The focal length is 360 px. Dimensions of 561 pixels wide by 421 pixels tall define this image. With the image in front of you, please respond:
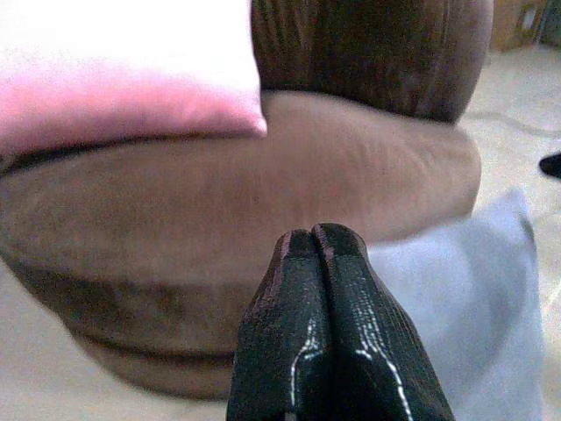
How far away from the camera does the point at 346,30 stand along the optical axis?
2.177ft

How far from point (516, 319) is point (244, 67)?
1.397ft

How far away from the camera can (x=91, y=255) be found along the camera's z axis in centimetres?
36.1

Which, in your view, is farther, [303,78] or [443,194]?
[303,78]

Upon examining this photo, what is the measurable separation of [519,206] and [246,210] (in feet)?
1.031

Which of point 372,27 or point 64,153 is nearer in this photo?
point 64,153

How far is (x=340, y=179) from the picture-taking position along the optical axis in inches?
16.48

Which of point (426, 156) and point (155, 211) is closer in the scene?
point (155, 211)

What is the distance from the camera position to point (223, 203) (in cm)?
38.8

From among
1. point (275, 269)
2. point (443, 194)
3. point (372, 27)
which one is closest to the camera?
point (275, 269)

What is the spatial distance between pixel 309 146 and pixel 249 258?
182 mm

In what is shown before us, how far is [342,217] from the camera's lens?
0.381 metres

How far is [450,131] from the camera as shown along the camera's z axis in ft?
1.886

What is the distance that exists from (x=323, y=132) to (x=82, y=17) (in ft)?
1.111

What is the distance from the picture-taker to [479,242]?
0.354m

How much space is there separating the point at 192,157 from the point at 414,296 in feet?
0.978

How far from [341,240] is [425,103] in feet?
1.958

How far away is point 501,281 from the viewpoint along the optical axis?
0.343 meters

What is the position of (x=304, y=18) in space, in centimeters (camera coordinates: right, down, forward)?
(4.6, -37.2, 70.2)

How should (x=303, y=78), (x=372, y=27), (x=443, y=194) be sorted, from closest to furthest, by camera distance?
(x=443, y=194)
(x=372, y=27)
(x=303, y=78)

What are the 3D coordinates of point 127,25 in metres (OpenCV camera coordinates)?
(-0.194, -0.230, 0.451)

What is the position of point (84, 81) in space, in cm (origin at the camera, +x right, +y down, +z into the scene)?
(-24.4, -15.8, 44.3)

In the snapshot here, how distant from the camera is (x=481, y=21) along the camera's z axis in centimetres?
52.1
